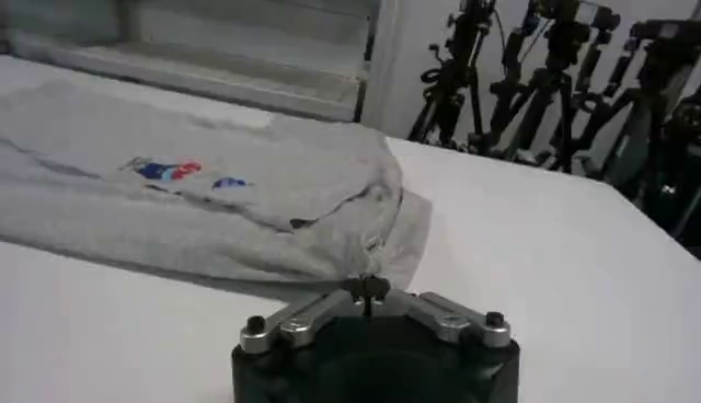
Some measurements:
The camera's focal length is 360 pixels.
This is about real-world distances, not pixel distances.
Between the point at column 220, row 203 and the point at column 119, row 38, the distance is 134.1 cm.
From where the picture was taken, the point at column 502, row 111 is about 104.1 cm away.
From the lens, the point at column 386, row 112 is about 142.0 cm away.
From the viewpoint of this photo, the point at column 119, row 38 is 129.3 cm away.
